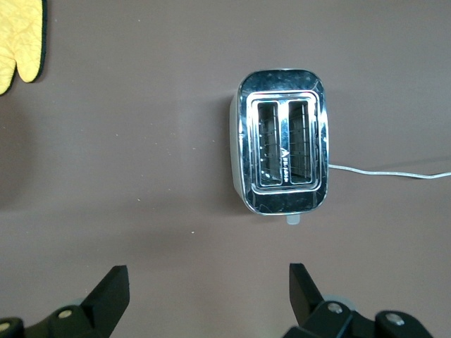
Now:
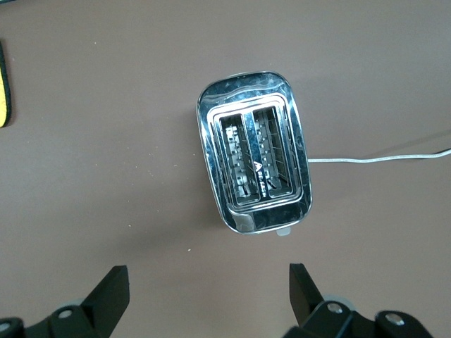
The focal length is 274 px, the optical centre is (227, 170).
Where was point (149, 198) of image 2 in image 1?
[163, 175]
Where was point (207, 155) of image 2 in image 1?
[241, 135]
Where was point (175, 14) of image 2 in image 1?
[218, 9]
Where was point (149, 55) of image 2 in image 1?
[188, 42]
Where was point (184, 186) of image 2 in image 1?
[199, 170]
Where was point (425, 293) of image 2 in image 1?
[403, 304]
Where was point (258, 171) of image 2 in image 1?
[284, 157]
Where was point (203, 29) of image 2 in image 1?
[241, 28]
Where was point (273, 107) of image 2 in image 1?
[306, 102]
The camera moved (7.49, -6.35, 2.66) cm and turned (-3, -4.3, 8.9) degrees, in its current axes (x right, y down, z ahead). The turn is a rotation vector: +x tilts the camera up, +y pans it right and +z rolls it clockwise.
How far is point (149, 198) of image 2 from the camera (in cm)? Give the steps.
Match in image 1: (163, 175)
Lens distortion: small
Without the rotation = (163, 175) rotated by (3, 4.3, -8.9) degrees = (185, 169)
Parallax in x = 185 - 149 = 36 px
Pixels from centre = 185 - 227 = -42 px
Depth = (focal length × move right - pixels from centre × move ahead) / parallax = (274 × 7.49 - (-42) × 2.66) / 36 = (2052.26 - (-111.72)) / 36 = 2163.98 / 36 = 60.1 cm
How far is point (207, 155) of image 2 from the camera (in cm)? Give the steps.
Match in image 1: (241, 135)
Lens distortion: small
Without the rotation = (241, 135) rotated by (3, 4.3, -8.9) degrees = (255, 117)
Parallax in x = 255 - 207 = 48 px
Pixels from centre = 255 - 227 = 28 px
Depth = (focal length × move right - pixels from centre × move ahead) / parallax = (274 × 7.49 - 28 × 2.66) / 48 = (2052.26 - 74.48) / 48 = 1977.78 / 48 = 41.2 cm
